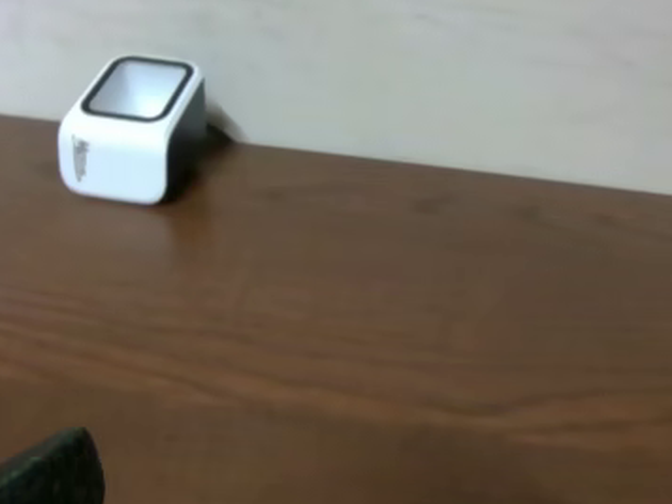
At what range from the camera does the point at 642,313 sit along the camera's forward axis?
0.413m

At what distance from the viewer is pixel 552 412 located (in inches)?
12.97

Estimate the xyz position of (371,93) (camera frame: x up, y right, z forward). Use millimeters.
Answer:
(151, 36, 581)

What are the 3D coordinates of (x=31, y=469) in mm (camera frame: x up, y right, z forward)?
(-28, -39, 84)

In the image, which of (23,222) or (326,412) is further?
(23,222)

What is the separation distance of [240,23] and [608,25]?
1.086 ft

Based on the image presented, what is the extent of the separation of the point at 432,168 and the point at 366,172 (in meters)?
0.068

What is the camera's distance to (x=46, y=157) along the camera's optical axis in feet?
1.876

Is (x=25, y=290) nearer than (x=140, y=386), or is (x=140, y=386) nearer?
(x=140, y=386)

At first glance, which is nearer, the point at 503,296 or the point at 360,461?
the point at 360,461

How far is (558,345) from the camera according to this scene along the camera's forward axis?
381 millimetres

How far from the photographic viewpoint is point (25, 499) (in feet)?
0.264

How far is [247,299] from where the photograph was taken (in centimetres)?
40.6

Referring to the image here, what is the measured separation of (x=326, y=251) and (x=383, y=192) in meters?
0.113

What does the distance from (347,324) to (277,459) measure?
11.1cm

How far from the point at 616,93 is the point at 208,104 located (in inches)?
15.36

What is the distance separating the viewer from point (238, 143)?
2.055 feet

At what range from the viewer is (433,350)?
1.217 ft

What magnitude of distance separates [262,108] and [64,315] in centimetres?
29.7

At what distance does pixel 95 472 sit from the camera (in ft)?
0.320

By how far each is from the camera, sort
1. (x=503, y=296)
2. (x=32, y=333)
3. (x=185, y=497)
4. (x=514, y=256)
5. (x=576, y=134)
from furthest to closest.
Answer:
(x=576, y=134) → (x=514, y=256) → (x=503, y=296) → (x=32, y=333) → (x=185, y=497)

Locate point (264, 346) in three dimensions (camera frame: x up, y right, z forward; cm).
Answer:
(-5.6, -4.1, 36.9)

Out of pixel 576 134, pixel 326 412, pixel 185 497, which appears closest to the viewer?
pixel 185 497
